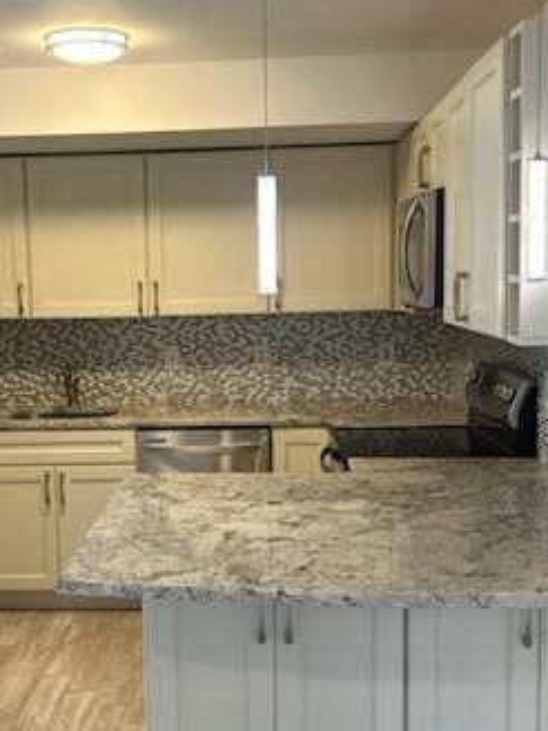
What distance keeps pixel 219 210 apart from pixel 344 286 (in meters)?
0.70

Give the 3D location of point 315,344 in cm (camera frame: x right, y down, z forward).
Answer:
(21, -11, 511)

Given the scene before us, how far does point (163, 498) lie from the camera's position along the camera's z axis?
2.87m

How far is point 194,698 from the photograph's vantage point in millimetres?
2333

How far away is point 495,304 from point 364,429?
1.65 meters

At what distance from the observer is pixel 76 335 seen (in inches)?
199

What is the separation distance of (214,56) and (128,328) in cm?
160

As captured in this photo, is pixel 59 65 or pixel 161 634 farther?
pixel 59 65

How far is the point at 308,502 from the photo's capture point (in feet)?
9.34

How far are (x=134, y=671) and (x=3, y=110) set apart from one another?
7.82 feet

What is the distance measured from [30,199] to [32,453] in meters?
1.22

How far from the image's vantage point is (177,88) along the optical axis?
4.10m

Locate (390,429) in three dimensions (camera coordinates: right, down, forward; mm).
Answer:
(499, 277, 4290)

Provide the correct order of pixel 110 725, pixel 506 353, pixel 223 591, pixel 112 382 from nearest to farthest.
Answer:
pixel 223 591
pixel 110 725
pixel 506 353
pixel 112 382

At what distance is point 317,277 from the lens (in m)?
4.74

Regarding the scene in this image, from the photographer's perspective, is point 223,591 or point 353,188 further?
point 353,188

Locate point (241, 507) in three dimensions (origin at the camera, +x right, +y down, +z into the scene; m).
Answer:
(-0.09, 0.40, 2.77)

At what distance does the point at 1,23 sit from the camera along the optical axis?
3.35 meters

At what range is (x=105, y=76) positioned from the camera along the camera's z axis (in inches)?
161

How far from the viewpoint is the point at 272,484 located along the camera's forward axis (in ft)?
10.1

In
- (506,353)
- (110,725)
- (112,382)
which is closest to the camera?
(110,725)

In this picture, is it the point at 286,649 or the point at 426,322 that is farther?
the point at 426,322

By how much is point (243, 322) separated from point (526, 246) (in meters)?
3.06
